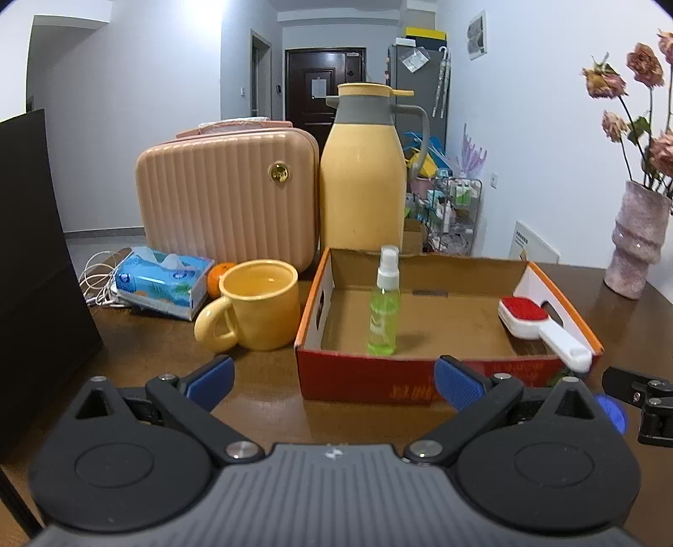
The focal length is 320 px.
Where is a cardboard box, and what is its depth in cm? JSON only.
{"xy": [404, 379], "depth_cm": 26.8}
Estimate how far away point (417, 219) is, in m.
2.53
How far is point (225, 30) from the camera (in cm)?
195.3
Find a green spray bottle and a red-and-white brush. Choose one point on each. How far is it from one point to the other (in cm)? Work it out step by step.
Green spray bottle: pixel (384, 307), depth ≈ 32.5 cm
Red-and-white brush: pixel (543, 326), depth ≈ 29.7 cm
Difference in the image plane ≈ 18.6 cm
Depth difference = 32.5 - 29.7 = 2.8 cm
Total distance = sqrt(difference in the image plane^2 + depth difference^2) = sqrt(18.6^2 + 2.8^2) = 18.8 cm
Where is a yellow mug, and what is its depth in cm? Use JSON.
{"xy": [257, 305], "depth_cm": 33.0}
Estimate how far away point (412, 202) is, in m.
2.68
